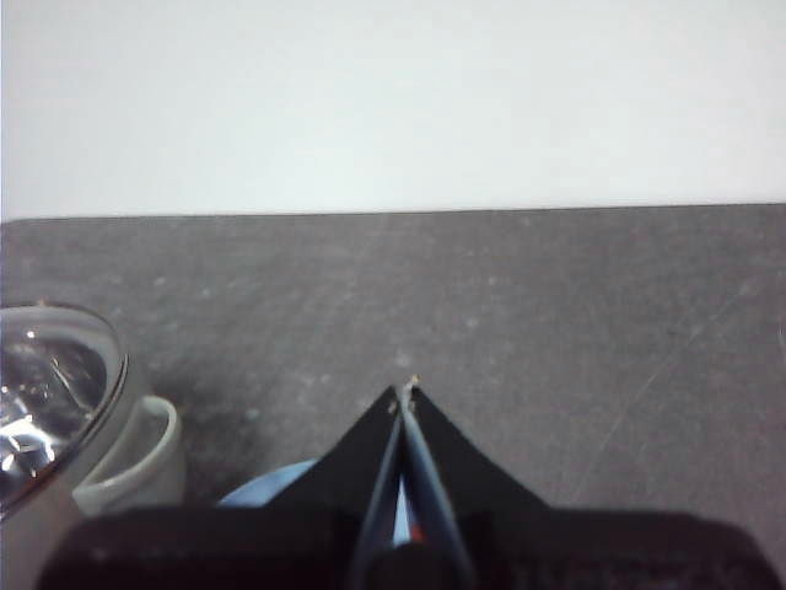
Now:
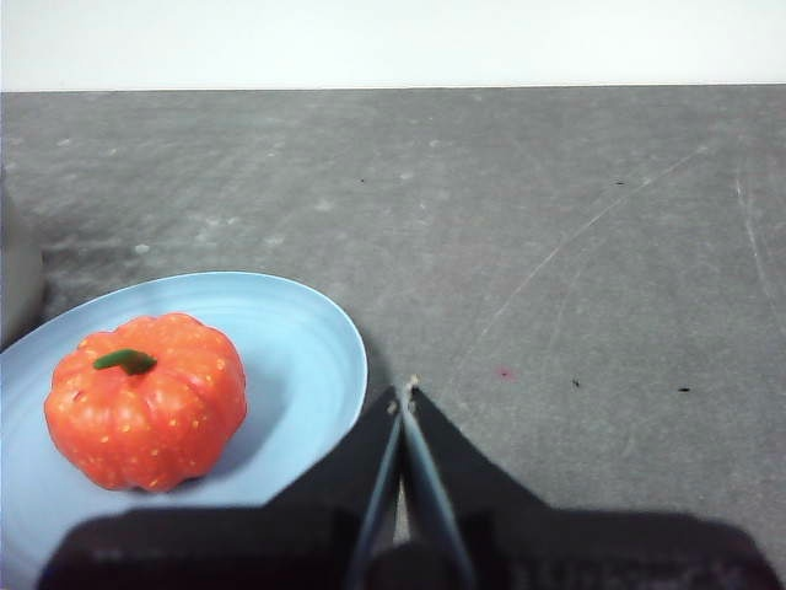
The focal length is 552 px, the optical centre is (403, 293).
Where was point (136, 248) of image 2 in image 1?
[248, 414]
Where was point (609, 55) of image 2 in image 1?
[648, 179]
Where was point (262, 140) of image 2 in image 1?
[336, 278]
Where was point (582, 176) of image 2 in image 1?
[635, 324]
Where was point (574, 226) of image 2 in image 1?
[633, 388]
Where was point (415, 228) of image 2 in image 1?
[489, 388]
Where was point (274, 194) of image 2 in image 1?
[357, 346]
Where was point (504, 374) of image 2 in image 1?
hidden
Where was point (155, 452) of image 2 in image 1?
out of view
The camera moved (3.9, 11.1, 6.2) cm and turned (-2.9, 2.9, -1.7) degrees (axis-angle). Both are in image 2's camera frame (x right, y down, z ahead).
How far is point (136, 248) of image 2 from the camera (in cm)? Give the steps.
Same point in image 1: (248, 414)
Lens distortion: small
With the camera's turn undone = (248, 414) rotated by (2.9, -2.9, 1.7) degrees = (216, 382)
Shift in y = 382 - 248 = 134 px
Pixels from centre = 382 - 293 = 89 px
Depth = (focal length × move down - pixels from centre × move ahead) / shift = (552 × 11.1 - 89 × 6.2) / 134 = (6127.2 - 551.8) / 134 = 5575.4 / 134 = 41.6 cm
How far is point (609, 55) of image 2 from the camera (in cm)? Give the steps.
Same point in image 1: (648, 179)
Lens distortion: small
With the camera's turn undone = (648, 179) rotated by (2.9, -2.9, 1.7) degrees = (621, 159)
Shift in y = 159 - 55 = 104 px
Pixels from centre = 159 - 293 = -134 px
Depth = (focal length × move down - pixels from centre × move ahead) / shift = (552 × 11.1 - (-134) × 6.2) / 104 = (6127.2 - (-830.8)) / 104 = 6958 / 104 = 66.9 cm
